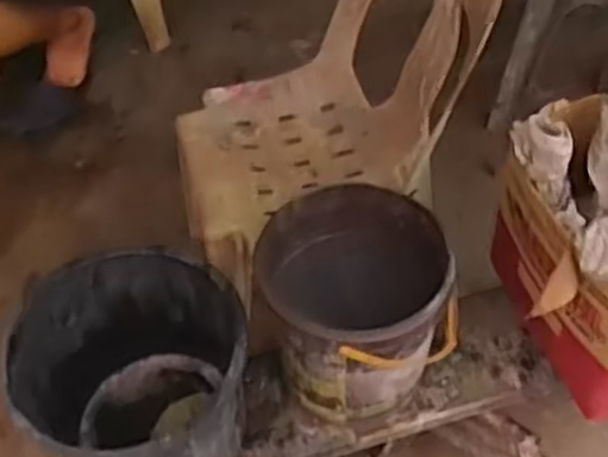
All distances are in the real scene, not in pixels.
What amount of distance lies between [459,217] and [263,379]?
2.831 feet

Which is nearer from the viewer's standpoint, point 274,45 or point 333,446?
point 333,446

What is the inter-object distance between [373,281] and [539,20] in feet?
2.98

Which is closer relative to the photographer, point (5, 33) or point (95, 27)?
point (5, 33)

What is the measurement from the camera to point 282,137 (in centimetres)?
151.0

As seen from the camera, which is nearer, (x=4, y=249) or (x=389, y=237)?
(x=389, y=237)

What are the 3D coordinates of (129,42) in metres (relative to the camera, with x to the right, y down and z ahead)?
(-0.413, -0.440, 2.090)

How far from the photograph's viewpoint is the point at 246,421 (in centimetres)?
113.2

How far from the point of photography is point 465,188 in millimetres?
1899

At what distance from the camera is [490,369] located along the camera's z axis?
3.870ft

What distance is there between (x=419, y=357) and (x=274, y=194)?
44.2cm

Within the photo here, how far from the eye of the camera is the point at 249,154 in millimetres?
1479

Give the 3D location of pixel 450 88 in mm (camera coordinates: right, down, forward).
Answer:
(219, -208, 1296)

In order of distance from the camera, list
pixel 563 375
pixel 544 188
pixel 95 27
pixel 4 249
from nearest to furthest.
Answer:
pixel 544 188 < pixel 563 375 < pixel 4 249 < pixel 95 27

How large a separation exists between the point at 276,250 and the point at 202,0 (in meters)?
1.46

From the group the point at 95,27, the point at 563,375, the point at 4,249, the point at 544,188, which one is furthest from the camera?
the point at 95,27

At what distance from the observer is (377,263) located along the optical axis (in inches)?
43.41

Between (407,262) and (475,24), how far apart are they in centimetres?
36.3

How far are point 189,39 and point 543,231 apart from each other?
145.0 centimetres

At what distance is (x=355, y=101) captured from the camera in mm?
1516

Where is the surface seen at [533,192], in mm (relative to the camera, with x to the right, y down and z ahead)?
(277, -44, 1040)

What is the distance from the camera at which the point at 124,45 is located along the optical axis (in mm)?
2094

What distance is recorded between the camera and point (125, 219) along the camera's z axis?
5.876 ft
